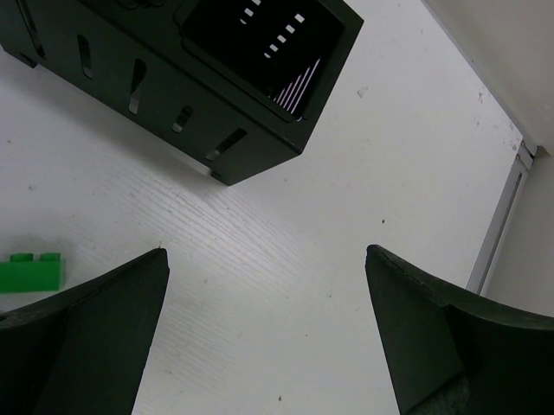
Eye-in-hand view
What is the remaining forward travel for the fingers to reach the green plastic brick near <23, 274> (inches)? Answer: 0.9 in
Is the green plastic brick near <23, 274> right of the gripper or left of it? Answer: Left
